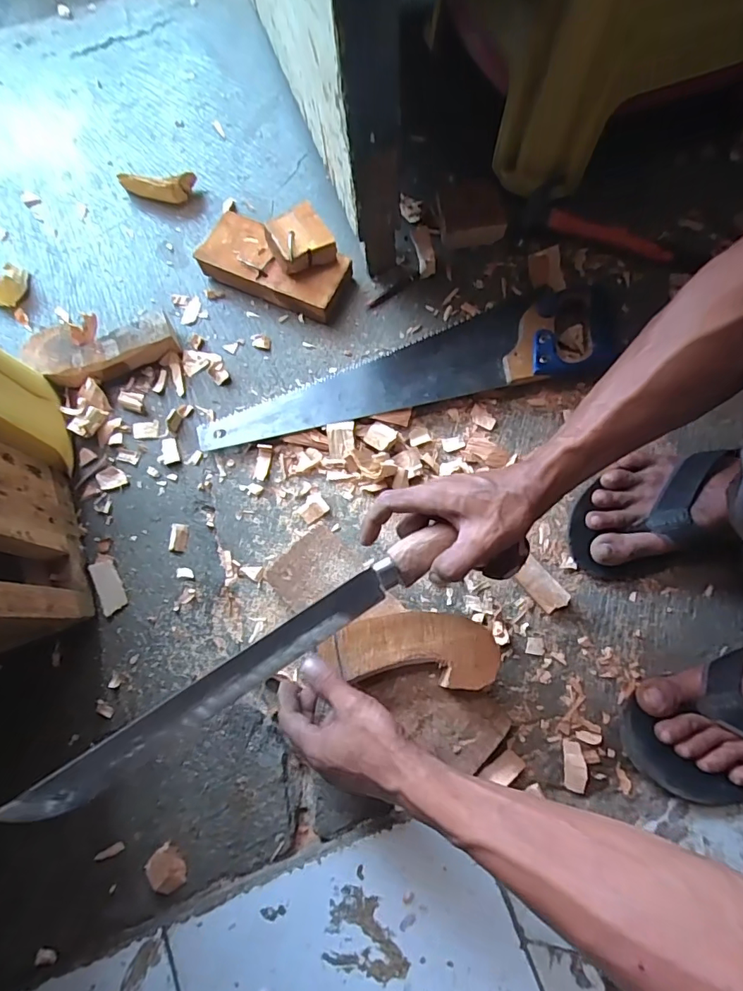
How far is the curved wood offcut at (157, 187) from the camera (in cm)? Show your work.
Edge pixels: (118, 181), (196, 180)
Actual span ≈ 10.3 cm
Span in pixels = √((196 - 118)² + (181 - 180)²) = 78 px
Focal length ≈ 490 px
Depth = focal length × actual span / span in pixels = 490 × 10.3 / 78 = 64.7 cm
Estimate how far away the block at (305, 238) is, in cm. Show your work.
Edge pixels: (296, 205), (329, 265)
Actual span ≈ 8.1 cm
Span in pixels = √((329 - 296)² + (265 - 205)²) = 68 px
Depth = focal length × actual span / span in pixels = 490 × 8.1 / 68 = 58.4 cm
